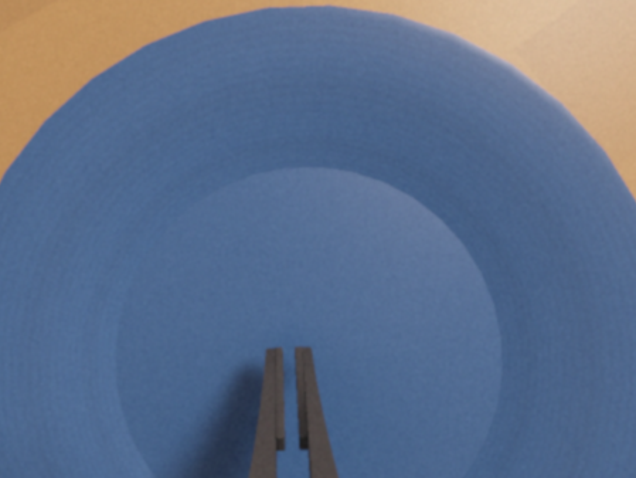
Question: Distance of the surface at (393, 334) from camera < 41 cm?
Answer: Yes

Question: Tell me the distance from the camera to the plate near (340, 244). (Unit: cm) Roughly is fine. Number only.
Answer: 17

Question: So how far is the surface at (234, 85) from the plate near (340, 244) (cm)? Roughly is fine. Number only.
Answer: 6

